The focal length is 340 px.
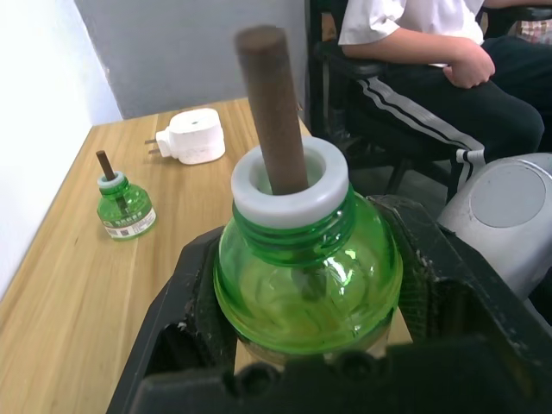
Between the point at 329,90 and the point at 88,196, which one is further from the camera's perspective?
the point at 329,90

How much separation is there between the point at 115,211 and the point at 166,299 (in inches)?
9.03

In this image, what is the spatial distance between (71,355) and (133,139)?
297 mm

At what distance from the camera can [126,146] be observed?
0.419 meters

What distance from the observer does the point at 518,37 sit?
851 mm

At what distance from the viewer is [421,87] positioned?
78.6 centimetres

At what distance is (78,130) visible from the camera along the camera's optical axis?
432mm

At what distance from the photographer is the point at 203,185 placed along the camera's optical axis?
33.8 cm

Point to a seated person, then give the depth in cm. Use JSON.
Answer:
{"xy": [431, 52], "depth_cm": 72.0}

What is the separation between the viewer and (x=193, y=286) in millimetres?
70

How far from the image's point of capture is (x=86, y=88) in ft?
1.633

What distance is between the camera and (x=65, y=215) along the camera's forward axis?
1.029 feet

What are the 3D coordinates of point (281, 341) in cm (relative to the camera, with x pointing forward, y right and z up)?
(7.1, 0.1, -2.8)

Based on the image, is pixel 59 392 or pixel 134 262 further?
pixel 134 262

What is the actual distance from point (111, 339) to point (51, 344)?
1.48 inches

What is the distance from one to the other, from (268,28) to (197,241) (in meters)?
0.050

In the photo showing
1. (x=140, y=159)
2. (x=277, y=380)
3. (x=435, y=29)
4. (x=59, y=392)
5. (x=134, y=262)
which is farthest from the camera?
(x=435, y=29)

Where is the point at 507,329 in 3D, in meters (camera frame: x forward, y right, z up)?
(0.062, 0.043, -0.023)
